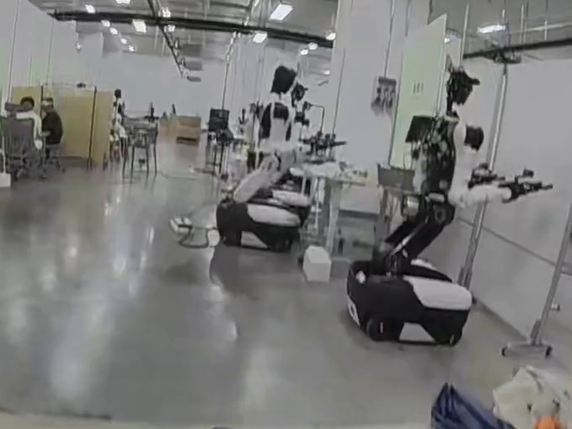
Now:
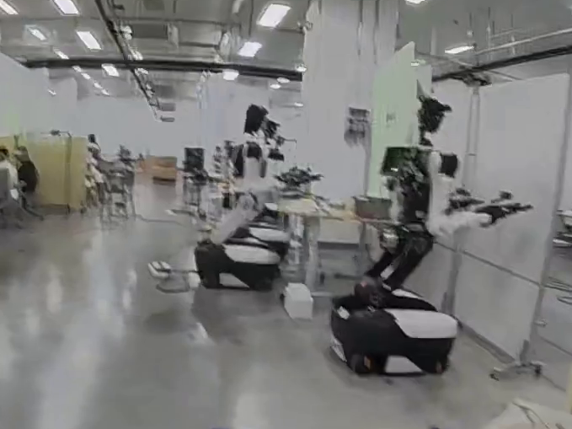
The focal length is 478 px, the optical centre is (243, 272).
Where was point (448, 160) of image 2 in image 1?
[473, 133]
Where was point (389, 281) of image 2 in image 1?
[408, 249]
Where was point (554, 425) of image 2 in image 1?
[562, 392]
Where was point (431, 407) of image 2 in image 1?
[442, 376]
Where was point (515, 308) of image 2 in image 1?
[530, 287]
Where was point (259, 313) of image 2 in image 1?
[276, 272]
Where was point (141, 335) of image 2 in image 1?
[160, 287]
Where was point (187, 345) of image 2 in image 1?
[205, 299]
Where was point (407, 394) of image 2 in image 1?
[419, 362]
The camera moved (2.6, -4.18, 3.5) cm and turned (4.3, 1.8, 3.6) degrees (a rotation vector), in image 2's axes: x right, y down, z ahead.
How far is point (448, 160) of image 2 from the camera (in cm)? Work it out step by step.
Same point in image 1: (473, 133)
Lens distortion: too large to triangulate
Estimated depth: about 222.3 cm
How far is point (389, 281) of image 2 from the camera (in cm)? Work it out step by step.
Same point in image 1: (408, 249)
Lens distortion: too large to triangulate
Estimated depth: about 258.3 cm
